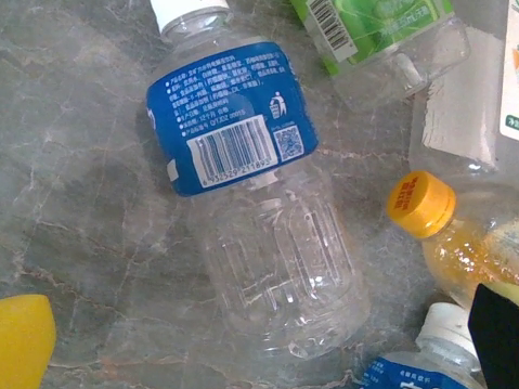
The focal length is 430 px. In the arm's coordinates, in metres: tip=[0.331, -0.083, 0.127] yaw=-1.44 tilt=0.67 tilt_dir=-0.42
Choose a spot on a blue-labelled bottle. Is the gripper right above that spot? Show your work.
Blue-labelled bottle: pixel (238, 179)
Where the gripper would land: (170, 247)
Gap right in the picture ≈ 0.014 m
Gap up in the picture ≈ 0.029 m
Picture right, in the arm's axes = (cos(yaw), sin(yaw)) = (cos(-1.44), sin(-1.44)) = (0.130, -0.991)
Picture up, in the arm's axes = (-sin(yaw), cos(yaw)) = (0.991, 0.130)
Move = gap right × picture right + gap up × picture up = 0.014 × (0.130, -0.991) + 0.029 × (0.991, 0.130) = (0.031, -0.010) m
Target = tip + move = (0.331, -0.083) + (0.031, -0.010) = (0.362, -0.093) m
Length of the move = √(0.031² + (-0.010)²) = 0.033 m
Lined up (within 0.02 m)? 0.033 ≥ 0.02, so no
